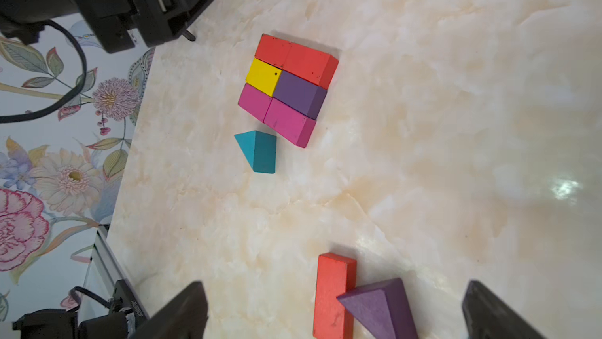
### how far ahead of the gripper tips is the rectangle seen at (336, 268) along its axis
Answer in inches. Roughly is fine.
3 in in the pointing direction.

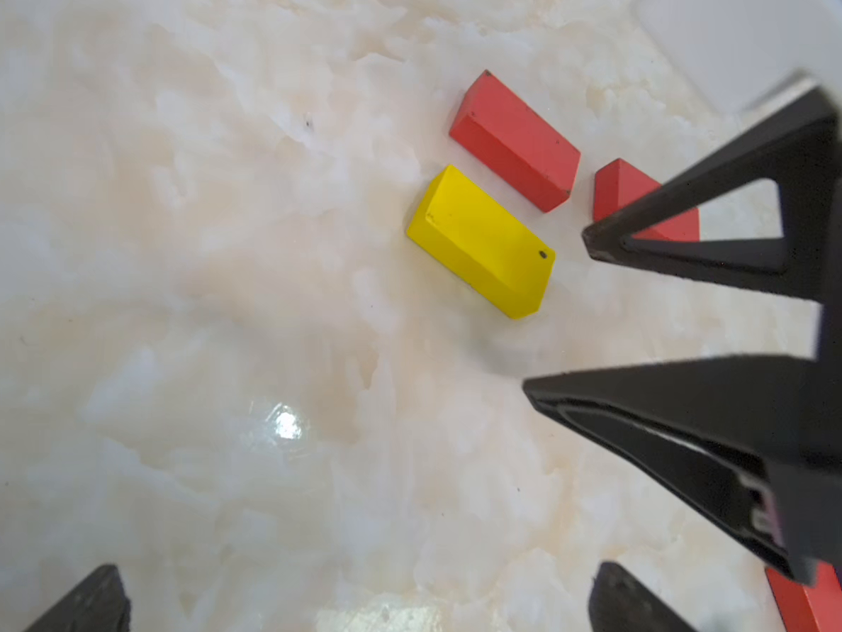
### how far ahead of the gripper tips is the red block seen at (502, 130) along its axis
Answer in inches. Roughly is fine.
6 in in the pointing direction.

